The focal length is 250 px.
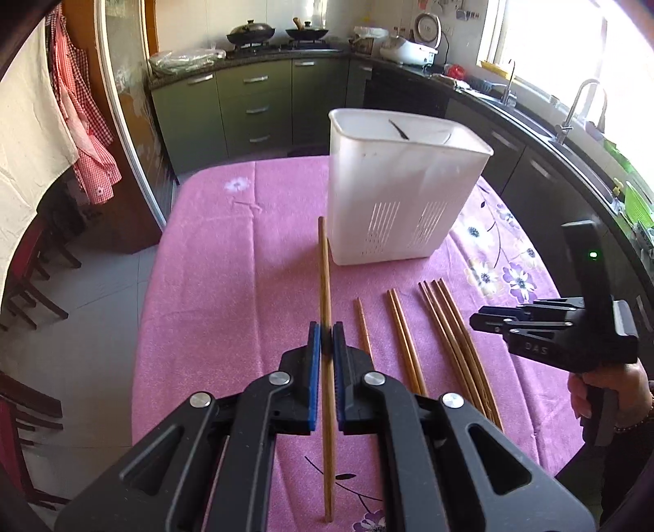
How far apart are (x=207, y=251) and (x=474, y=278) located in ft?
1.128

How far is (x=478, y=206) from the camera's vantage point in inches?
14.86

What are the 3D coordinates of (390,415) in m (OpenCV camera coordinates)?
(0.019, 0.043, 0.063)

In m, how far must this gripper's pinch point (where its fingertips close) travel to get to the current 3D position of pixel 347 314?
0.125

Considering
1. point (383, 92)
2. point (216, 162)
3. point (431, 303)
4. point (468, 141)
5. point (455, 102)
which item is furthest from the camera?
point (216, 162)

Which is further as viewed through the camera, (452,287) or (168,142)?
(168,142)

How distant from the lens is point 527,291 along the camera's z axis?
10.91 inches

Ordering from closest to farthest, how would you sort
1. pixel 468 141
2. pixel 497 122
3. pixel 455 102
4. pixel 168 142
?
pixel 468 141
pixel 497 122
pixel 455 102
pixel 168 142

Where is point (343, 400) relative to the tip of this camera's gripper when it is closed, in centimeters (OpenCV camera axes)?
(0.7, 0.9, -5.5)

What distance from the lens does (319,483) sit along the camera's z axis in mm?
155

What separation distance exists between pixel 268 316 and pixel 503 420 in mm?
281

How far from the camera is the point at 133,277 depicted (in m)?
1.078

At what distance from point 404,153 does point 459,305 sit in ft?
0.618

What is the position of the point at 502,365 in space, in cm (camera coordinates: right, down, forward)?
(20.2, 11.1, 21.8)

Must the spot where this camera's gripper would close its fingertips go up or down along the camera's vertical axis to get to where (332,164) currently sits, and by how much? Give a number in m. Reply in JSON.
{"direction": "up", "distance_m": 0.125}

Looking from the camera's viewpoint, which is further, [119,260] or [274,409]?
[119,260]

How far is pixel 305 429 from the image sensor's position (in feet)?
0.220

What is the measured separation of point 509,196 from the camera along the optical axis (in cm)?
73.4

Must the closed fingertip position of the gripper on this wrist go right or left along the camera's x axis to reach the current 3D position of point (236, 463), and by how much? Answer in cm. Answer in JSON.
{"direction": "left", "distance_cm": 2.1}

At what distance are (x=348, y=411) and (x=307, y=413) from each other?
13 millimetres

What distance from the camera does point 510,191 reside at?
71.9 centimetres

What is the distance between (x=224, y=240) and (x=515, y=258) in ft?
1.411

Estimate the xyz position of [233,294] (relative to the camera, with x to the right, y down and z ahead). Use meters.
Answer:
(-0.098, 0.028, 0.259)

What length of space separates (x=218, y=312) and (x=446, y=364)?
0.800ft

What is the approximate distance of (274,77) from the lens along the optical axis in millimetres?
1210

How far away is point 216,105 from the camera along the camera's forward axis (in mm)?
1203

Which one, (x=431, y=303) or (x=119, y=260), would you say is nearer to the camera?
(x=431, y=303)
